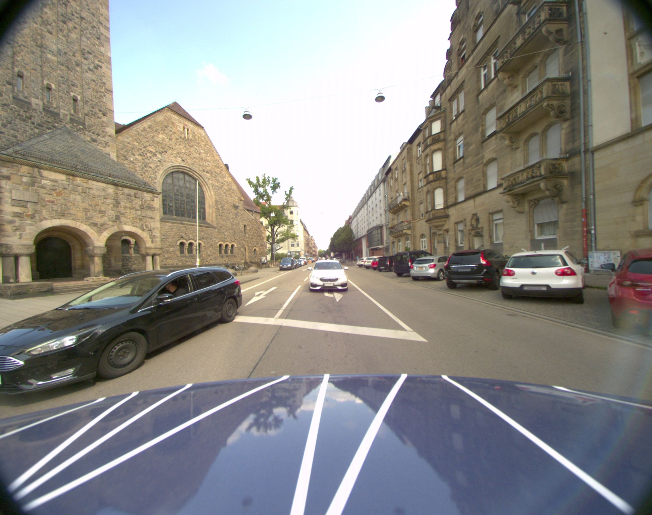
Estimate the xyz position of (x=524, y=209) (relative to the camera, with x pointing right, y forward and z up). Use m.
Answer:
(11.29, 13.07, 2.91)

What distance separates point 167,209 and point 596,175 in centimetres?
3278

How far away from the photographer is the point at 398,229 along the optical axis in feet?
114

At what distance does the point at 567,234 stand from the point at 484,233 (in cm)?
586

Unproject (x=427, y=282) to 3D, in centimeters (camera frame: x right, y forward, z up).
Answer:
(597, 1363, -134)

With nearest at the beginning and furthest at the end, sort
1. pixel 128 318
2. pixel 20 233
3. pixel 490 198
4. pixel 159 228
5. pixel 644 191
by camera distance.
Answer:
pixel 128 318
pixel 644 191
pixel 20 233
pixel 490 198
pixel 159 228

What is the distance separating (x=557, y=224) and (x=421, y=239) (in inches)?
618

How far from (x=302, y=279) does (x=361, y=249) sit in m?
56.1

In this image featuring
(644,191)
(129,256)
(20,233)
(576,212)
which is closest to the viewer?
(644,191)

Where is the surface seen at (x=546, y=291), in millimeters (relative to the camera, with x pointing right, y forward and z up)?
(5891, 6142, -853)

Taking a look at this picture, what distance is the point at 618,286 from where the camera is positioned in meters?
4.10

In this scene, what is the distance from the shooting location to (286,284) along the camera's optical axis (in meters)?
15.4

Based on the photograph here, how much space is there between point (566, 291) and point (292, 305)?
7.80m

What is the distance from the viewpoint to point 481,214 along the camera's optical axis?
16.8 m

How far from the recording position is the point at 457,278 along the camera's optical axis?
9.19 meters

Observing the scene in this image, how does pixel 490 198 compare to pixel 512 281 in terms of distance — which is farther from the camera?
pixel 490 198

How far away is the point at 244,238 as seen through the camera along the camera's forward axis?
3445cm

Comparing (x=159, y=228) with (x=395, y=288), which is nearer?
(x=395, y=288)

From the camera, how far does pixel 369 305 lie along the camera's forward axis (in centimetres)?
792

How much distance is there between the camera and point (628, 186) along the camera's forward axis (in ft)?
28.5

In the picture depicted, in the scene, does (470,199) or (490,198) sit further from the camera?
(470,199)

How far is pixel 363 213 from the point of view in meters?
66.0

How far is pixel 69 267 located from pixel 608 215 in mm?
31768
